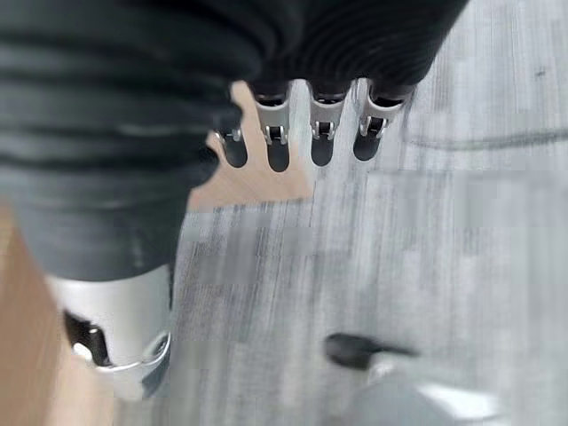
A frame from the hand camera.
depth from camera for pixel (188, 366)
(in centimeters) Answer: The camera is 55.7 centimeters from pixel (188, 366).
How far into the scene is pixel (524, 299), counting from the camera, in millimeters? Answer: 474 millimeters or so.
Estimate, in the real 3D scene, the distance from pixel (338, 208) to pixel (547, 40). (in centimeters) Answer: Approximately 56.7 centimeters.
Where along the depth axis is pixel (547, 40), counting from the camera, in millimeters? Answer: Depth: 569 millimeters.
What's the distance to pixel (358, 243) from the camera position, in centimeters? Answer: 55.5 centimeters from the camera.
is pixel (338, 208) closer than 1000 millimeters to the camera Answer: yep
